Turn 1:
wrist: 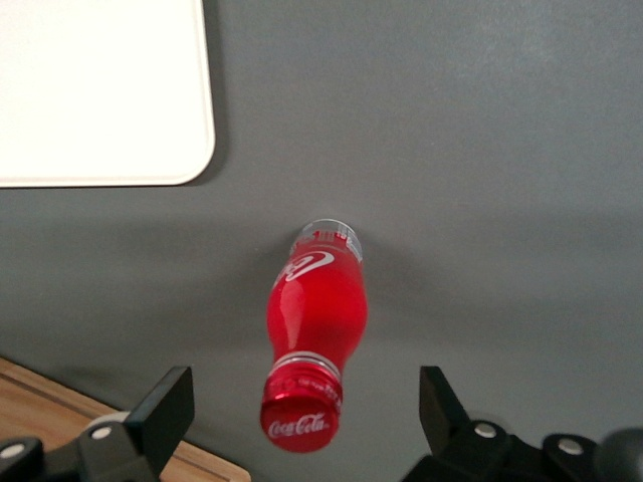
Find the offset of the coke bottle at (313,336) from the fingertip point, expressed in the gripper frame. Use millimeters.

right by 5 millimetres, up by 16 millimetres, back by 1 millimetre

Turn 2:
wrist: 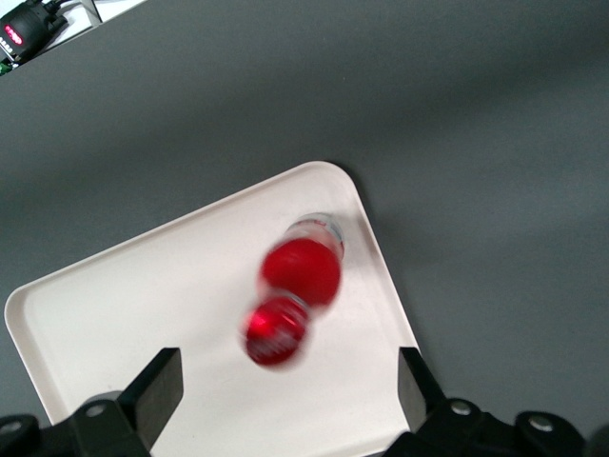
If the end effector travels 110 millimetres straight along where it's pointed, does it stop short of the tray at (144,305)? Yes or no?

yes

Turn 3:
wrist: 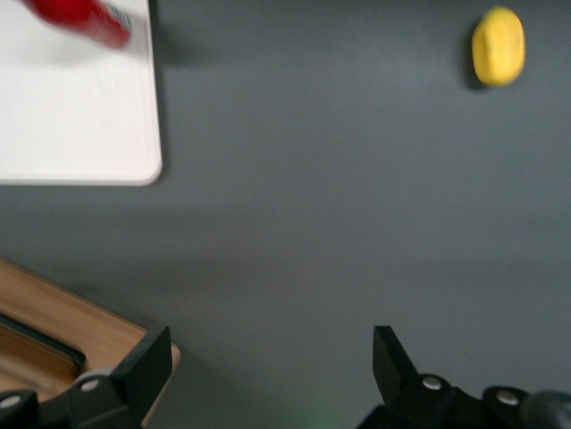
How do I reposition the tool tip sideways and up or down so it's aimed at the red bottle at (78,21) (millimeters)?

left by 201 millimetres, up by 221 millimetres

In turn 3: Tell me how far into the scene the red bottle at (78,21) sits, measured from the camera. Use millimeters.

339 millimetres

